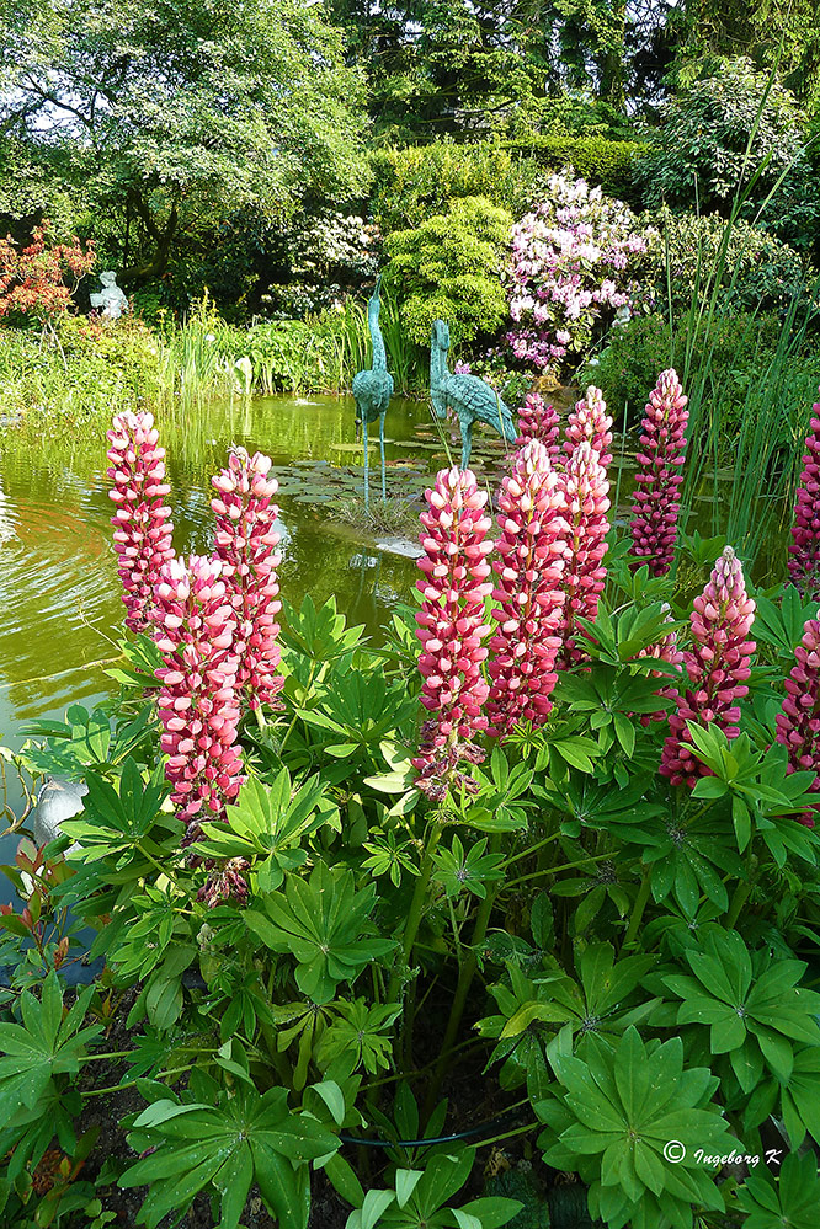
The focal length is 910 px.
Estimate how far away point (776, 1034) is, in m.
1.539
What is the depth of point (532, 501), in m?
1.653
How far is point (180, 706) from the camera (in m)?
1.606
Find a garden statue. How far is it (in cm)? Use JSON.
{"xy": [373, 390], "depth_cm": 412.0}
